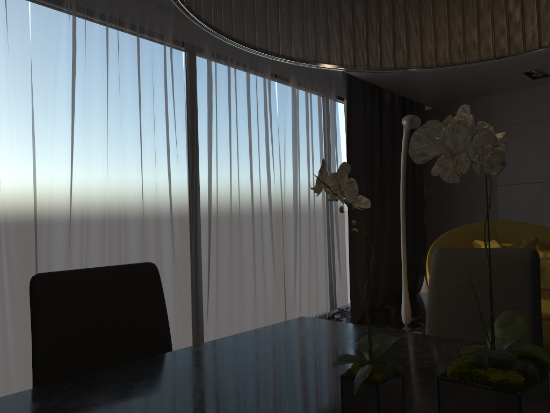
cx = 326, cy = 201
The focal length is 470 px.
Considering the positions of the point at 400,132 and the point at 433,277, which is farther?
the point at 400,132

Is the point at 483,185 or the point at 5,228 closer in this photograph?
the point at 5,228

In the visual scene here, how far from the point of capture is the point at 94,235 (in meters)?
3.00

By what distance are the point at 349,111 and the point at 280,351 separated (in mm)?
4075

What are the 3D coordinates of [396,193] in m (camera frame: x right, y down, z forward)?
(0.85, -0.10, 5.78)

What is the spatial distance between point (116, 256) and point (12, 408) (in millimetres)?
2385

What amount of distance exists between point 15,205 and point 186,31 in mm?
1822

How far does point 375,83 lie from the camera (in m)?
5.07

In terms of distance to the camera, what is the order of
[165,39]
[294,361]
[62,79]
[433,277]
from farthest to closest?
[165,39] > [62,79] > [433,277] > [294,361]

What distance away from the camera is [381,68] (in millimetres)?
1060

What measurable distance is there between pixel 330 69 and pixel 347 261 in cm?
464

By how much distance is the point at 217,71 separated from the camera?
13.0 ft

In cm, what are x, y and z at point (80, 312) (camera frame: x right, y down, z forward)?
(-68, 31, 131)

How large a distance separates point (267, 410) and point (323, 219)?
4208mm

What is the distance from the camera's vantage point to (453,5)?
0.76 m

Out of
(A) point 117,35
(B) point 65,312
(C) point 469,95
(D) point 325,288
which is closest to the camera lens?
(B) point 65,312

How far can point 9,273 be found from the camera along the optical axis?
2617 millimetres

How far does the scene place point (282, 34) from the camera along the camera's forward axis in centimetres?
85

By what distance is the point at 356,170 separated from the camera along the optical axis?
501 centimetres

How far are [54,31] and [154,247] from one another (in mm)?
1501

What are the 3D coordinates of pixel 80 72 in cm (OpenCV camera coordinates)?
(-155, -81, 298)

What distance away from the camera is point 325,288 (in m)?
5.00

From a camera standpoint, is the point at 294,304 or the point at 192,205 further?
the point at 294,304
